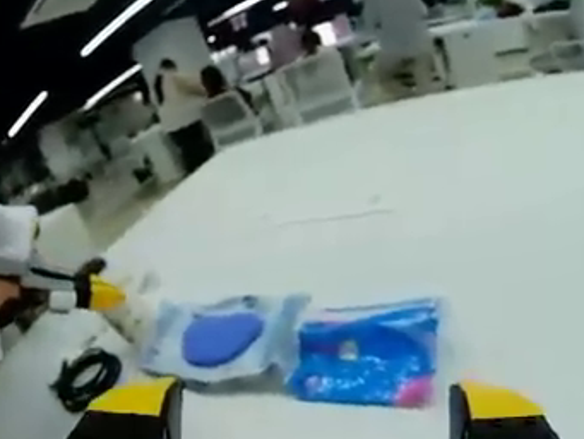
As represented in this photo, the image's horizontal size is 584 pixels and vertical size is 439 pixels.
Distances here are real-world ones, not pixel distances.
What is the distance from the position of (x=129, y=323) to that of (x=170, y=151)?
377.8 centimetres

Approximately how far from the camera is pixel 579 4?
5.666 feet

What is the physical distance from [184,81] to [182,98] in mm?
166

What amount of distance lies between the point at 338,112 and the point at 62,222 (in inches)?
79.90

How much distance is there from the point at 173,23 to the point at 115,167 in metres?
2.258

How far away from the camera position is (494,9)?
256.2 centimetres

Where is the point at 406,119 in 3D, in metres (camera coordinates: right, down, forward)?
(0.279, -0.245, 0.831)

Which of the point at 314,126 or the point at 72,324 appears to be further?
the point at 314,126

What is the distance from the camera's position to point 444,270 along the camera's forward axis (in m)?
0.355

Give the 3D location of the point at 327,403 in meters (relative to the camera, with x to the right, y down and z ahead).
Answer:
(0.029, 0.154, 0.274)

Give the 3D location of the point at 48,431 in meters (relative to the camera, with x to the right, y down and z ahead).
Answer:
(-0.326, 0.281, 0.338)

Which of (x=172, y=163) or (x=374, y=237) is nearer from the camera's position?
(x=374, y=237)

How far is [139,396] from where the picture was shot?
9.2cm

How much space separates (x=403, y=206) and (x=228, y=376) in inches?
12.89

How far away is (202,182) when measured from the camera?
1.021m

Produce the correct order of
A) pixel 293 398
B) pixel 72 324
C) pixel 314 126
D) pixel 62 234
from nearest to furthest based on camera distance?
1. pixel 293 398
2. pixel 72 324
3. pixel 314 126
4. pixel 62 234

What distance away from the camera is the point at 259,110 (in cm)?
323.1

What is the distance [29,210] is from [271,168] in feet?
1.986

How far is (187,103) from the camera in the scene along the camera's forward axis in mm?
3176

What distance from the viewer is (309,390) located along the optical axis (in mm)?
286

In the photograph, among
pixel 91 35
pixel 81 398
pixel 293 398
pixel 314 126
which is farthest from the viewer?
pixel 91 35

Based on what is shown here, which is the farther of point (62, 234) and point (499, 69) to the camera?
point (499, 69)

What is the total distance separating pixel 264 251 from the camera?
0.542 meters
